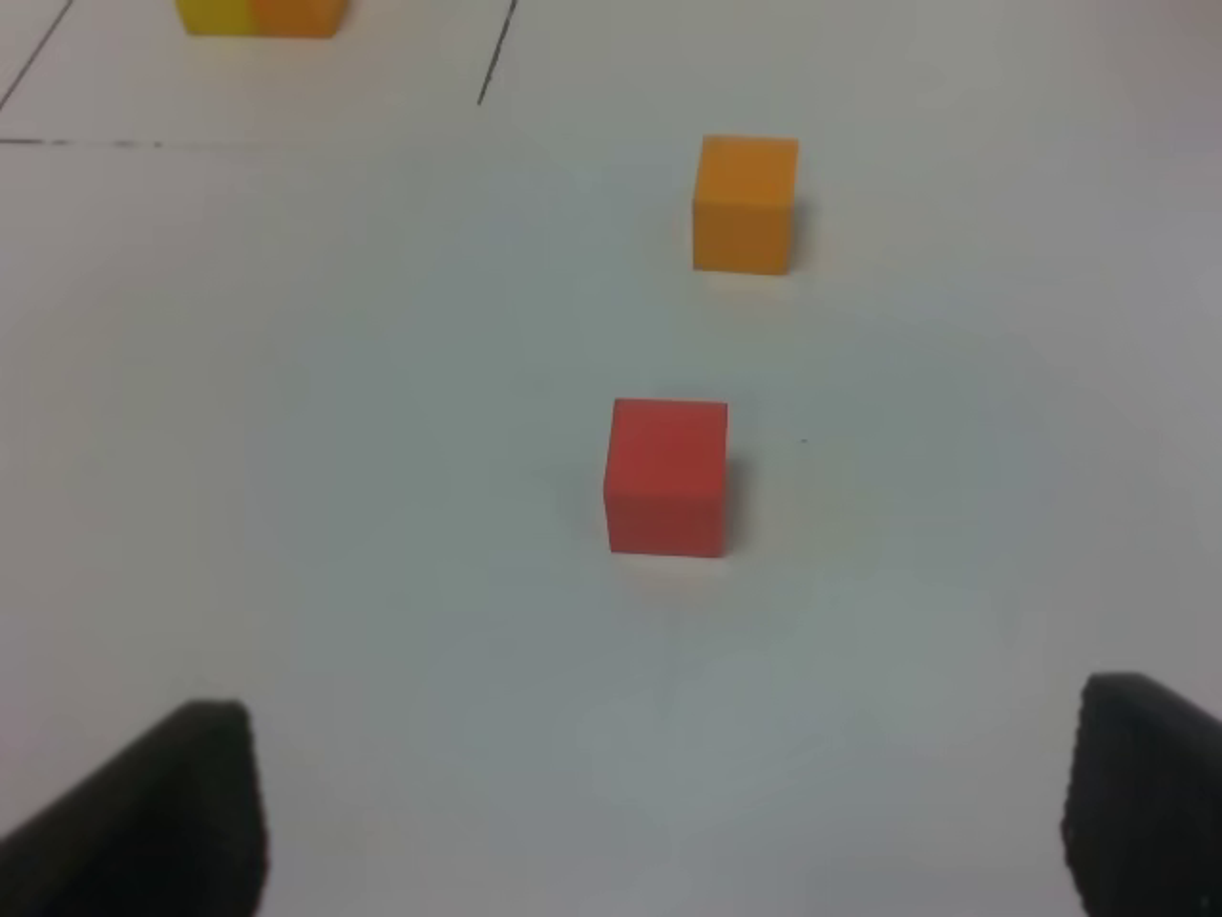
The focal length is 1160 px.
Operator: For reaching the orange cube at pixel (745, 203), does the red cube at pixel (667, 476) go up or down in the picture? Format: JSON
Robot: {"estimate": "up"}
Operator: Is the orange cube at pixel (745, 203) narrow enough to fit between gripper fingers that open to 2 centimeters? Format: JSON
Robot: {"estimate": false}
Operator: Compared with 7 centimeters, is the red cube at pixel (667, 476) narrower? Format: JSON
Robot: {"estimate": true}
